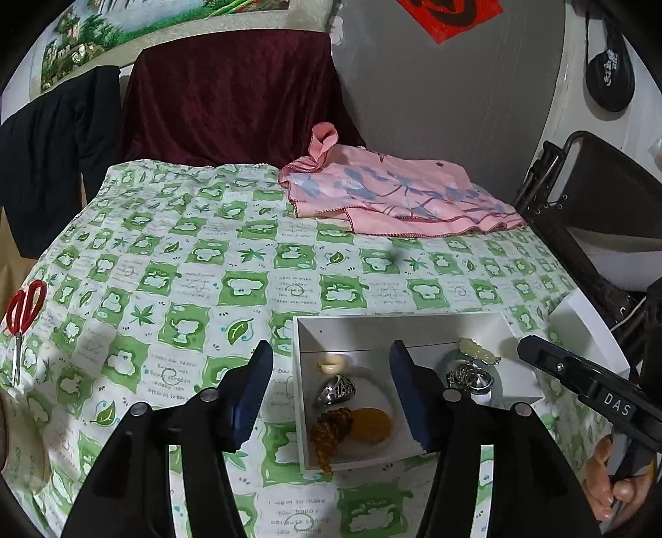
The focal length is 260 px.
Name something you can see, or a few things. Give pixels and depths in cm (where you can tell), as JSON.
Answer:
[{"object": "orange disc", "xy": [371, 420], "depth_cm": 14.9}, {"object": "amber brooch", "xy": [329, 431], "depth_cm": 11.6}, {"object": "pale jade pendant", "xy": [478, 350], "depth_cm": 19.6}, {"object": "pink floral scarf", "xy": [393, 195], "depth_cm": 39.8}, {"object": "white divided box", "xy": [304, 373]}, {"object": "maroon-draped chair", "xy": [232, 95], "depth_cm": 34.9}]

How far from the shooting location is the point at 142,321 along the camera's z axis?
17.5 cm

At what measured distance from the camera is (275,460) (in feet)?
0.419

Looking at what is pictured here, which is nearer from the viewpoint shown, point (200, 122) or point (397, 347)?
point (397, 347)

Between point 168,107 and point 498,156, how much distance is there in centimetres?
93.2

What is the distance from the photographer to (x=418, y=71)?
0.479 metres

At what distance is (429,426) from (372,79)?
72.4 centimetres

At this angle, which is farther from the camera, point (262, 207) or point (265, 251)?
point (262, 207)

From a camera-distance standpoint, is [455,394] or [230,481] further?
[230,481]

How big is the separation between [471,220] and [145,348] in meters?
0.467

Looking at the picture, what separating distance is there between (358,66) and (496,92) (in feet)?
1.426

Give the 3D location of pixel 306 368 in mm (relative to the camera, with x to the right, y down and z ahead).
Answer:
(-19, 63, 178)

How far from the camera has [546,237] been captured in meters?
0.529

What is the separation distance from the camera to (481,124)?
1.872 feet

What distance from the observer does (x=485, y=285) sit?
292 mm

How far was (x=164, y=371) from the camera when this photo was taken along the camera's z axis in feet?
0.496

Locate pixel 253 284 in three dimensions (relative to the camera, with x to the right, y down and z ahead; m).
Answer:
(-0.074, 0.003, 0.230)

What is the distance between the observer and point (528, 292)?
11.84 inches
